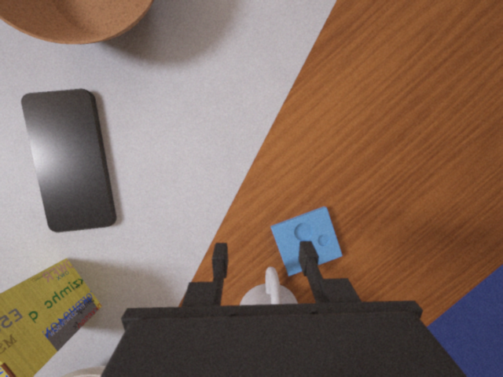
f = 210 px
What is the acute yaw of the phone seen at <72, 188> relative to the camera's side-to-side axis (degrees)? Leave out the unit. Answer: 84
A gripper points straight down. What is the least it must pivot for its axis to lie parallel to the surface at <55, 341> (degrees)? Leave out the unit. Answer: 0
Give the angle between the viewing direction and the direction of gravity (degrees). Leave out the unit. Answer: 7
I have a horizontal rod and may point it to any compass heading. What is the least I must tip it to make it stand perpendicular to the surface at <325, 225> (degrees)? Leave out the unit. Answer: 90
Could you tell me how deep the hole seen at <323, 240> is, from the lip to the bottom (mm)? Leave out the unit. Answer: 3
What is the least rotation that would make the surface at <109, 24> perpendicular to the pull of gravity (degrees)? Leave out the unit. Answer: 0
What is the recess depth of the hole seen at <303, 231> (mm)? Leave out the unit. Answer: 4
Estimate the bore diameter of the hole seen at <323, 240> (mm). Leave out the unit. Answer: 15
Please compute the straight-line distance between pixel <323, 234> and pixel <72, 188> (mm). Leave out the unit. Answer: 298
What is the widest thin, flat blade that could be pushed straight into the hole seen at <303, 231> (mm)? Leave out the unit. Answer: 23
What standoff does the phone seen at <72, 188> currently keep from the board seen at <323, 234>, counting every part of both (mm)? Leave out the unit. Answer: 185
